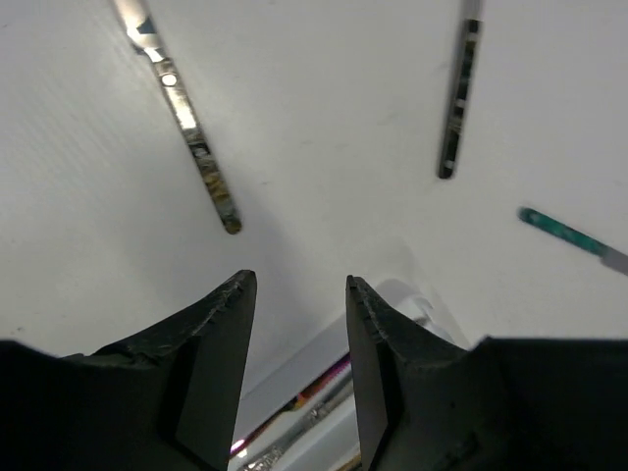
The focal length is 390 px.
How far should the hand move laterally to line up with the iridescent knife at 135,19? In meters, please. Use signs: + is right.
-0.10
How far must I push the gripper forward so the fingertips line up with the iridescent knife at 135,19? In meters, please.
0.16
